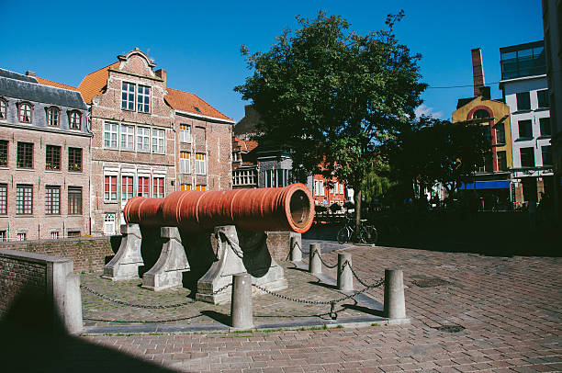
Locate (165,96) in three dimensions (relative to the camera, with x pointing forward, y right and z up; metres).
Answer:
(33.88, -10.00, 7.77)

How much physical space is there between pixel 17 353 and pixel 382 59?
1616 centimetres

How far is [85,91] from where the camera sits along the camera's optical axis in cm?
3117

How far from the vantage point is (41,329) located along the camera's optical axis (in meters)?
6.30

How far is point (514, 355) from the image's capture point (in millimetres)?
5020

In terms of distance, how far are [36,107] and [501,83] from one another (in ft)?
147

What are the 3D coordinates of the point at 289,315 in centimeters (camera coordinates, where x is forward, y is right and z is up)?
(704, 16, -233)

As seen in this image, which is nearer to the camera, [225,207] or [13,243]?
[225,207]

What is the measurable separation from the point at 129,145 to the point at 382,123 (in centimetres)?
2019

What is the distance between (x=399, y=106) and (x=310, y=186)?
27.6 m

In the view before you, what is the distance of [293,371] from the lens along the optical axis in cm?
464

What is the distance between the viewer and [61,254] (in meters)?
11.6

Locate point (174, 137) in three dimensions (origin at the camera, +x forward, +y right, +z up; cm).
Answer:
(3256, -893, 410)

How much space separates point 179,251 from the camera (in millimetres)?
10375

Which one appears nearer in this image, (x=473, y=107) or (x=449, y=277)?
(x=449, y=277)

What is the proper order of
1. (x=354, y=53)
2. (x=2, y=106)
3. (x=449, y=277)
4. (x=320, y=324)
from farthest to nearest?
(x=2, y=106) → (x=354, y=53) → (x=449, y=277) → (x=320, y=324)

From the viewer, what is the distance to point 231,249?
342 inches

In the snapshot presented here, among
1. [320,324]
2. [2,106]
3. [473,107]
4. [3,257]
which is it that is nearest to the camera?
[320,324]

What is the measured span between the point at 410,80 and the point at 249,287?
1443 cm

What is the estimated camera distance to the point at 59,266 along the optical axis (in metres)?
6.14

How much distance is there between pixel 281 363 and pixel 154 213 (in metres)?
7.37

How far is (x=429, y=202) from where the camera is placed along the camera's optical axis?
137ft
